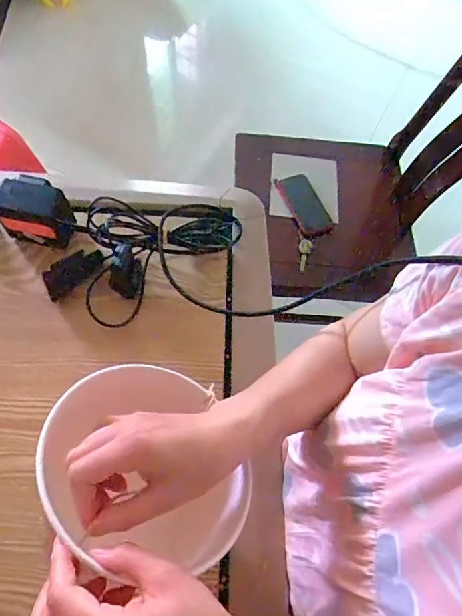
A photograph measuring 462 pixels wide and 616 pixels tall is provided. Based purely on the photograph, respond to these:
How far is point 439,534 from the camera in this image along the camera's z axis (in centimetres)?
27.7

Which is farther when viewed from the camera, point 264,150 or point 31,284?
point 264,150

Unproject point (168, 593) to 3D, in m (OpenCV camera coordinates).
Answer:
(-0.036, 0.166, 0.255)

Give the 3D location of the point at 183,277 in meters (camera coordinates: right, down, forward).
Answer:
(-0.061, -0.039, 0.562)

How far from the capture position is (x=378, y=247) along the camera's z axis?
3.412ft

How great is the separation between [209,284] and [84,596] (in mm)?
375

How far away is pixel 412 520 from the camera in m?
0.297

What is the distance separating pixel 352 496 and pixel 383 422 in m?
0.071

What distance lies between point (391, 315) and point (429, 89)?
1.192 m

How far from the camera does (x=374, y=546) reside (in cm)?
32.1

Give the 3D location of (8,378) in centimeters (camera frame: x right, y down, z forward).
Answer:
(-25.4, 8.0, 49.8)

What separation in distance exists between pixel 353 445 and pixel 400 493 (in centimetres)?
5.5

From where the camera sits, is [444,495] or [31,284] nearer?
[444,495]

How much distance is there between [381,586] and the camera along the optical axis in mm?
307

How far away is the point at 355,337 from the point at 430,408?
13.0 cm

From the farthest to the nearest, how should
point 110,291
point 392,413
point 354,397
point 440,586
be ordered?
point 110,291 > point 354,397 > point 392,413 > point 440,586

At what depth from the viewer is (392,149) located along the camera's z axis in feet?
3.347

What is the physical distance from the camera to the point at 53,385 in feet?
1.640

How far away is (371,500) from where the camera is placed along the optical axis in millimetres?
333

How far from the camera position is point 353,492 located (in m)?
0.351

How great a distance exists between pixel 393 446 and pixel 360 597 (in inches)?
4.44

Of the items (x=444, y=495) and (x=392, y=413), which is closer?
(x=444, y=495)

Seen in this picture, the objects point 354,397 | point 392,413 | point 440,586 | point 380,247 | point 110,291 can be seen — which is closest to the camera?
point 440,586
